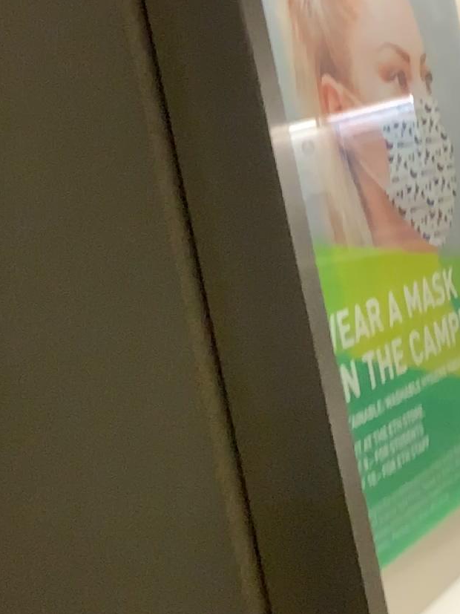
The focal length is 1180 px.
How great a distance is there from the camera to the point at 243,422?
163 cm

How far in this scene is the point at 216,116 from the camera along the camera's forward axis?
1549mm

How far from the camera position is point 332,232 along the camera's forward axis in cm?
187

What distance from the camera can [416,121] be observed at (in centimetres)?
215

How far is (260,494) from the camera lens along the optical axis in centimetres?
162

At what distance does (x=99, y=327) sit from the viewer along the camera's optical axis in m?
1.34

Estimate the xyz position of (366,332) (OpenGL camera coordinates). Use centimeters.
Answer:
(22, -4, -190)

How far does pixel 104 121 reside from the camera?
4.56 feet

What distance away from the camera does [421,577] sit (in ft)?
6.48

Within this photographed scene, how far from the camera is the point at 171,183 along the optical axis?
5.22ft
